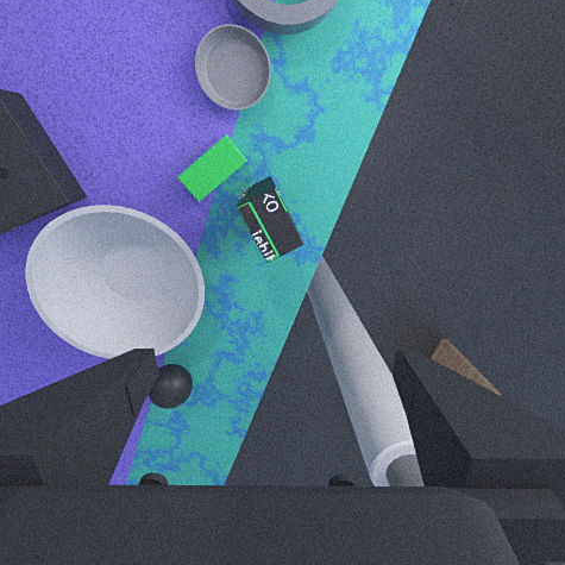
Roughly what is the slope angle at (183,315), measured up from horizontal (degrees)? 54
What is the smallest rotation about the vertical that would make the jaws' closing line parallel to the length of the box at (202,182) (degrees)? 38
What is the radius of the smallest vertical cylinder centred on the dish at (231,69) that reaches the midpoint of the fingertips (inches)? 5.0
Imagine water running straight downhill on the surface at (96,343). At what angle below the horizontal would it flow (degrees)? 59
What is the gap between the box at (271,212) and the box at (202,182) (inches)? 0.6
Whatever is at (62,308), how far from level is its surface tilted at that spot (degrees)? 54
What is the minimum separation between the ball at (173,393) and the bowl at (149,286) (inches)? 1.4
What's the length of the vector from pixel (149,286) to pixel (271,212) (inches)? 6.5
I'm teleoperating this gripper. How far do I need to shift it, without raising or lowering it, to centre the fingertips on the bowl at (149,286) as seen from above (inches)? 4.9
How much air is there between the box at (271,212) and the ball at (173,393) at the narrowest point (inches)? 6.2
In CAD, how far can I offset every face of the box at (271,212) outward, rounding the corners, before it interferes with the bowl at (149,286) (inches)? 2.1
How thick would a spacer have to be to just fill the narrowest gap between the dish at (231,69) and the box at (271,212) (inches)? 2.2
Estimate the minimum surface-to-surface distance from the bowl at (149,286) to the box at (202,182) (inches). 1.4
